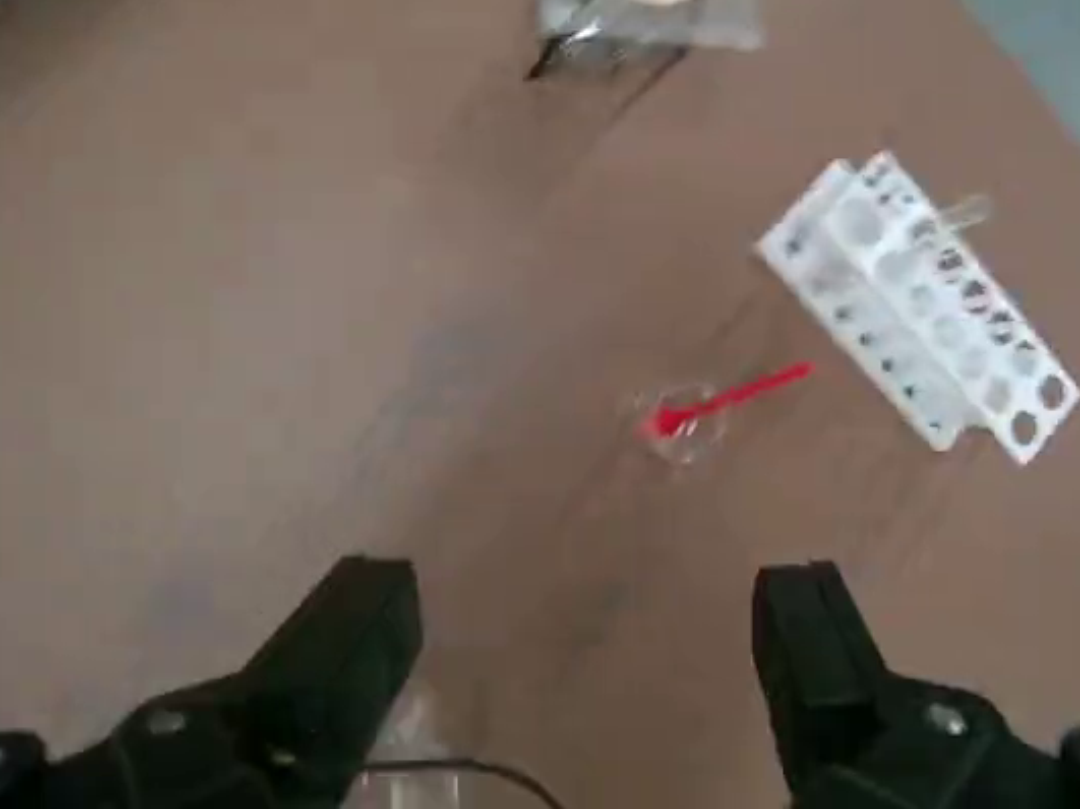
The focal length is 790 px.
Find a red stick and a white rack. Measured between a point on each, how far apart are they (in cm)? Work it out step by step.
Red stick: pixel (666, 421), depth ≈ 54.1 cm
White rack: pixel (865, 251), depth ≈ 49.4 cm
Difference in the image plane ≈ 16.7 cm
Depth difference = 54.1 - 49.4 = 4.7 cm
Total distance = sqrt(difference in the image plane^2 + depth difference^2) = sqrt(16.7^2 + 4.7^2) = 17.3 cm
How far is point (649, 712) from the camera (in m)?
0.533
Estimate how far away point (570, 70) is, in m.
0.544
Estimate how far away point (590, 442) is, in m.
0.532
